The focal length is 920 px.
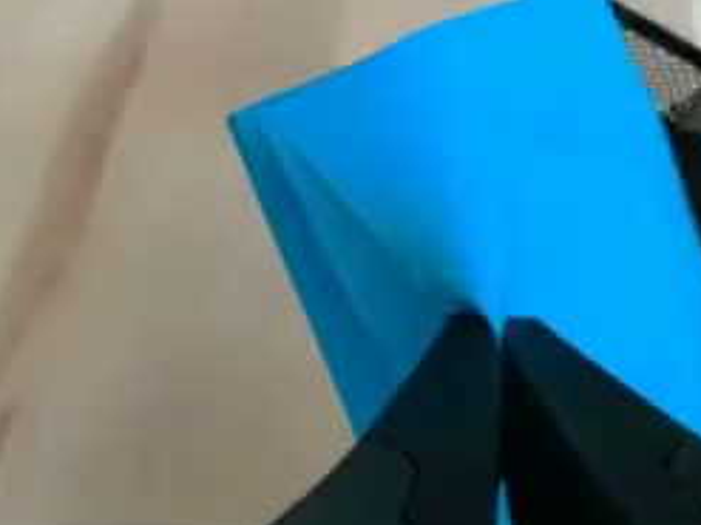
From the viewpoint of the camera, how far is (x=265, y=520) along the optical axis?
189 mm

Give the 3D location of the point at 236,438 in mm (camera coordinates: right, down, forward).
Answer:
(-23, 36, 192)

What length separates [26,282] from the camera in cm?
18.3

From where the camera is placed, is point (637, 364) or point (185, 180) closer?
point (637, 364)

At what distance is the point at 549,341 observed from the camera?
96 mm

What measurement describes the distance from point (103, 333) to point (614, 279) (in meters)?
0.106

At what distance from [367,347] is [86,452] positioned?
8.9 cm

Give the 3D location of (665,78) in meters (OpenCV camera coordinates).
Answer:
(0.097, -0.056, 0.272)

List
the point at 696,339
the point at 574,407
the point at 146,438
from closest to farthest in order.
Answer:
the point at 574,407
the point at 696,339
the point at 146,438

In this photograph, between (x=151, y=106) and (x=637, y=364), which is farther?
(x=151, y=106)

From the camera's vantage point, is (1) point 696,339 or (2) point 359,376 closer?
(2) point 359,376

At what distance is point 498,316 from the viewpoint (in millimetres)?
107

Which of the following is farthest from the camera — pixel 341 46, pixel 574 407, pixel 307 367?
pixel 341 46

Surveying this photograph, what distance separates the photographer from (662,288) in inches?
5.21

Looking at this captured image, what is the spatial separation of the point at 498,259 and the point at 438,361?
22mm

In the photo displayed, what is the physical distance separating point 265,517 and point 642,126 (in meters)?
0.108

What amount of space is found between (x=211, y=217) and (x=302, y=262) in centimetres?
10.2

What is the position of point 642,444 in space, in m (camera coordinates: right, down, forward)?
(0.023, 0.014, 0.072)

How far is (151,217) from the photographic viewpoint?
20.1 centimetres

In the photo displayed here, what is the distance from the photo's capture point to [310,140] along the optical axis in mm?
106

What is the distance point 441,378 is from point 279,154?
3.5 centimetres

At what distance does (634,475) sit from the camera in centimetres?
6.7

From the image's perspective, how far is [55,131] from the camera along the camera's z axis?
19.8 centimetres
